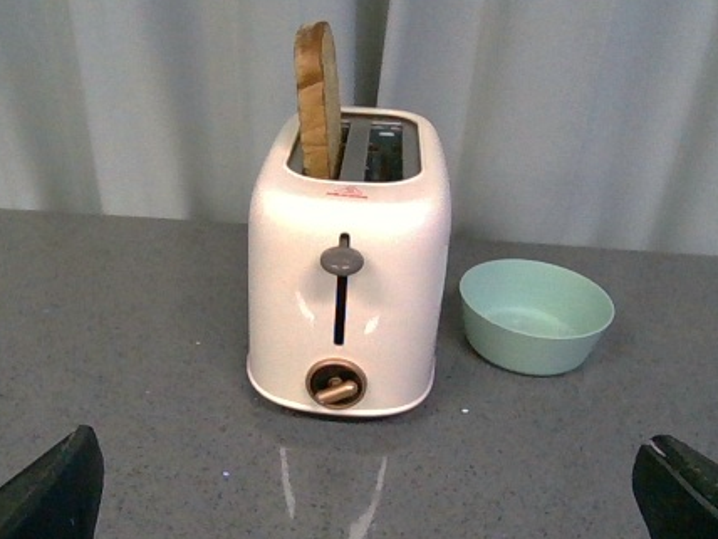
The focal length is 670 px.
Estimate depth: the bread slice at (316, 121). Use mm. 427mm
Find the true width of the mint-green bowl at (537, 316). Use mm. 115mm
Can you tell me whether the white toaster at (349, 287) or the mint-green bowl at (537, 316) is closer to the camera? the white toaster
